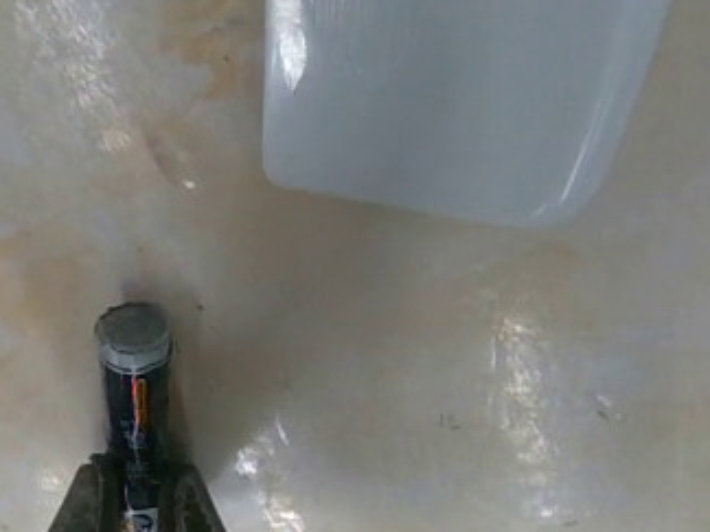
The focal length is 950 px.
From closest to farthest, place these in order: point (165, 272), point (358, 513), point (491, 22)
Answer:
point (491, 22) < point (165, 272) < point (358, 513)

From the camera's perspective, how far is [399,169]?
0.108 metres

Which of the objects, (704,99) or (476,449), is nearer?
(704,99)

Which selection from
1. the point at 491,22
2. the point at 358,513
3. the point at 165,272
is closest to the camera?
the point at 491,22

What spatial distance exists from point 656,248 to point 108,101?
0.063 m

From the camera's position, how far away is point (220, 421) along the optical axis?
0.451ft

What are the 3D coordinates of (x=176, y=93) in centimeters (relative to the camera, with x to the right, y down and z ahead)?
(-2.0, -1.9, 10.6)

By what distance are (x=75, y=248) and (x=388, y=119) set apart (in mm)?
45

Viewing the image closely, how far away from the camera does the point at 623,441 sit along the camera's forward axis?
0.130 m

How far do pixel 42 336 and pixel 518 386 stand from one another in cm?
6.5

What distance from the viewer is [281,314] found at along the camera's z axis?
12.4 centimetres

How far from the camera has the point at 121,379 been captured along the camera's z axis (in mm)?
124

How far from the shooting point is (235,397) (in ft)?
0.439

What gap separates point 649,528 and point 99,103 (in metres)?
0.095

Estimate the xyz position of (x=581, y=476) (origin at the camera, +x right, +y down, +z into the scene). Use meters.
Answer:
(0.030, 0.029, 0.135)

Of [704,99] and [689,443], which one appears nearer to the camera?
[704,99]

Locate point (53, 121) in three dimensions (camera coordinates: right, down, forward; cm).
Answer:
(-3.6, -1.7, 10.9)

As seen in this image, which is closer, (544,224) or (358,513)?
(544,224)

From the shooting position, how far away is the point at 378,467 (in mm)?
139

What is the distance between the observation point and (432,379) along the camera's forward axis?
5.01 inches

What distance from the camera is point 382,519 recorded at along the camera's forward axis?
0.479ft

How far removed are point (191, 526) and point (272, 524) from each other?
4.3cm

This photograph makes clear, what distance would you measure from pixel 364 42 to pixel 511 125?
17 millimetres
